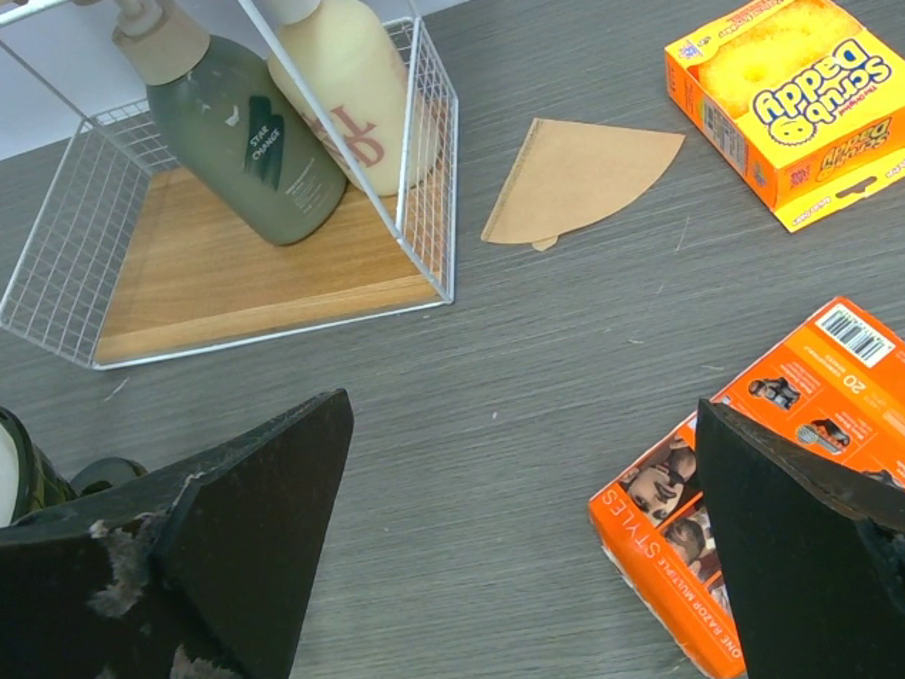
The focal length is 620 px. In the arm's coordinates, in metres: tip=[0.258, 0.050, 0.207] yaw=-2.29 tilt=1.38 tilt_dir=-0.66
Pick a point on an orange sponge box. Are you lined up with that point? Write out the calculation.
Orange sponge box: at (806, 100)
Spot straight below the gripper: (628, 542)
Gap right in the image ≈ 0.126 m
Gap up in the image ≈ 0.245 m
Image right, in the arm's axes = (cos(yaw), sin(yaw)) = (cos(-2.29), sin(-2.29)) = (-0.659, -0.752)
Image up, in the arm's axes = (-sin(yaw), cos(yaw)) = (0.752, -0.659)
Move = gap right × image right + gap up × image up = 0.126 × (-0.659, -0.752) + 0.245 × (0.752, -0.659) = (0.101, -0.256) m
Goal = tip + move = (0.258, 0.050) + (0.101, -0.256) = (0.359, -0.206) m
Length of the move = √(0.101² + (-0.256)²) = 0.275 m
Lined up (within 0.02 m)? 0.275 ≥ 0.02, so no
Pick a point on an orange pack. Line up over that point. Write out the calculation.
Orange pack: at (840, 390)
Spot straight below the gripper: (628, 542)
Gap right in the image ≈ 0.109 m
Gap up in the image ≈ 0.068 m
Image right, in the arm's axes = (cos(yaw), sin(yaw)) = (cos(-2.29), sin(-2.29)) = (-0.659, -0.752)
Image up, in the arm's axes = (-sin(yaw), cos(yaw)) = (0.752, -0.659)
Move = gap right × image right + gap up × image up = 0.109 × (-0.659, -0.752) + 0.068 × (0.752, -0.659) = (-0.021, -0.127) m
Goal = tip + move = (0.258, 0.050) + (-0.021, -0.127) = (0.237, -0.077) m
Length of the move = √((-0.021)² + (-0.127)²) = 0.129 m
Lined up before moving (within 0.02 m)? 0.129 ≥ 0.02, so no
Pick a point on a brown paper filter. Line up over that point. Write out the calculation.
Brown paper filter: at (588, 167)
Spot straight below the gripper: (628, 542)
Gap right in the image ≈ -0.013 m
Gap up in the image ≈ 0.262 m
Image right, in the arm's axes = (cos(yaw), sin(yaw)) = (cos(-2.29), sin(-2.29)) = (-0.659, -0.752)
Image up, in the arm's axes = (-sin(yaw), cos(yaw)) = (0.752, -0.659)
Move = gap right × image right + gap up × image up = -0.013 × (-0.659, -0.752) + 0.262 × (0.752, -0.659) = (0.206, -0.163) m
Goal = tip + move = (0.258, 0.050) + (0.206, -0.163) = (0.464, -0.113) m
Length of the move = √(0.206² + (-0.163)²) = 0.263 m
Lined up before moving (within 0.02 m)? 0.263 ≥ 0.02, so no
